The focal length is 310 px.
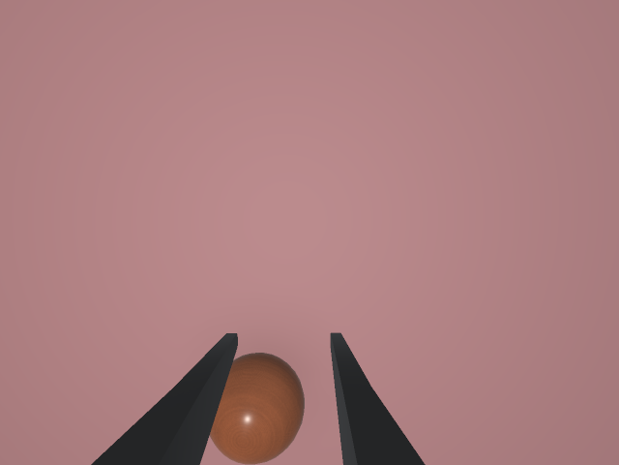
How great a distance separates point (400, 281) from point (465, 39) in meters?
0.147

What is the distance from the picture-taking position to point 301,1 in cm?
18.5

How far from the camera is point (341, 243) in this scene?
0.199 m

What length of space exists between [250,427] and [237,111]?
0.176 m

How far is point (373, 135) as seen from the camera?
0.624 ft

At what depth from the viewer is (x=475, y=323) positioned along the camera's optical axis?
0.199 m

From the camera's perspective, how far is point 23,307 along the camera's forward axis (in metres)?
0.219

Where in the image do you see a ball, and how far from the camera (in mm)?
(258,409), 159 mm

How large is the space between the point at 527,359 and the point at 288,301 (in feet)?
0.512

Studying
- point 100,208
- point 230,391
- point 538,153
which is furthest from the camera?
point 100,208

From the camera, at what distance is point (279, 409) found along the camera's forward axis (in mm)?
162

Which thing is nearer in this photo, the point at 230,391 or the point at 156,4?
the point at 230,391

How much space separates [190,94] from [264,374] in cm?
17.2

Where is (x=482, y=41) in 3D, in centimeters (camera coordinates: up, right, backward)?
(11.0, 9.9, -18.0)

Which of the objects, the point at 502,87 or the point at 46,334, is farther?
the point at 46,334

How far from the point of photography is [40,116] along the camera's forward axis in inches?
7.99

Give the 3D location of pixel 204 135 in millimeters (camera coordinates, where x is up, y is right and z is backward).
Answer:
(61, -66, -197)

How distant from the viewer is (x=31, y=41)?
19.8 cm
